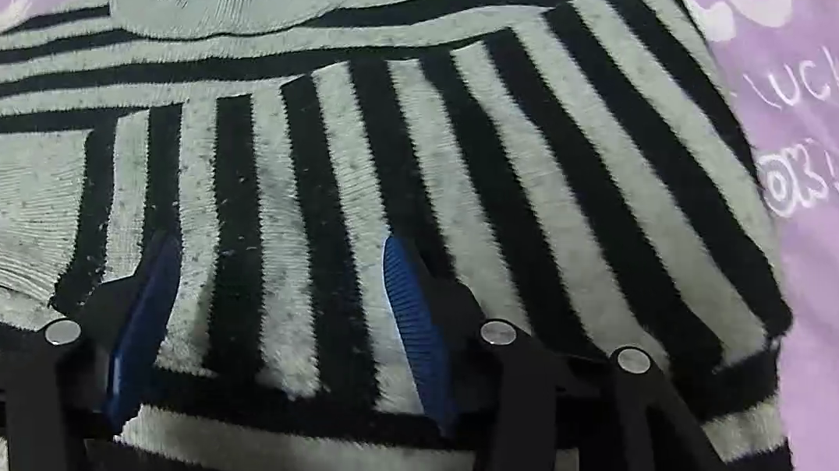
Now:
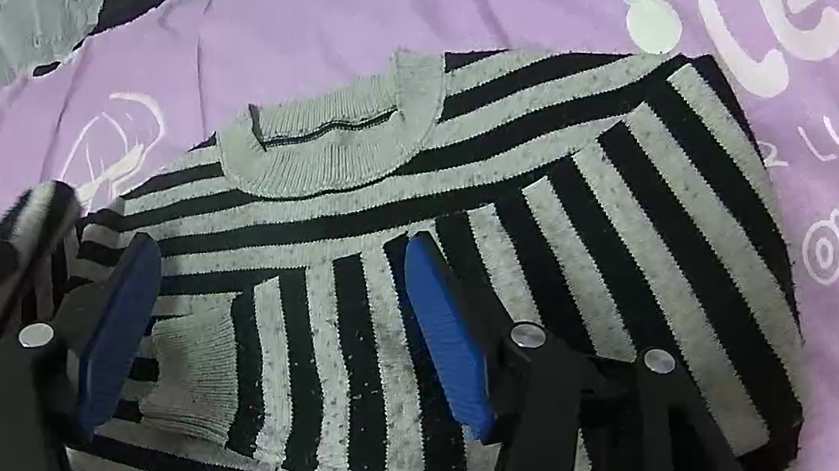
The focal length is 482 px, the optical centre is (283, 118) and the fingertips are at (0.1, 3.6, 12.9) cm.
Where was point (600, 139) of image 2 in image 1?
[543, 15]
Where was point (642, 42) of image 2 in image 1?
out of view
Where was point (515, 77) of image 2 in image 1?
out of view
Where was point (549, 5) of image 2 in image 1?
out of view
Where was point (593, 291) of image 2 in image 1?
[535, 157]
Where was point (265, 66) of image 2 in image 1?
out of view
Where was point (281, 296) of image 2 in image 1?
[148, 128]
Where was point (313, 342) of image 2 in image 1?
[180, 180]
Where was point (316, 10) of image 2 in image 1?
out of view
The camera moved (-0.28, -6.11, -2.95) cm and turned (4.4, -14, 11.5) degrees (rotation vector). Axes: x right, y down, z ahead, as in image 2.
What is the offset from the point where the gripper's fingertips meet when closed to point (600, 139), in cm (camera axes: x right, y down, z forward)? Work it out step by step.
Same point in image 1: (543, 15)
Lens distortion: too large to triangulate
Depth by eye ≈ 17.1 cm
Right of the camera ≈ 13.3 cm
Down from the camera ≈ 0.9 cm
Offset = (right, down, depth) - fingertips = (13.3, 0.9, 17.1) - (0.1, 3.6, 12.9) = (13.2, -2.7, 4.2) cm
Between the fingers? no
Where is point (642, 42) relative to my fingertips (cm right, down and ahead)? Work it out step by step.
Same point in image 1: out of view, so can't triangulate
Depth by eye ≈ 19.0 cm
Right of the camera ≈ 18.0 cm
Down from the camera ≈ -3.8 cm
Offset = (right, down, depth) - fingertips = (18.0, -3.8, 19.0) - (0.1, 3.6, 12.9) = (17.9, -7.4, 6.1) cm
Between the fingers? no
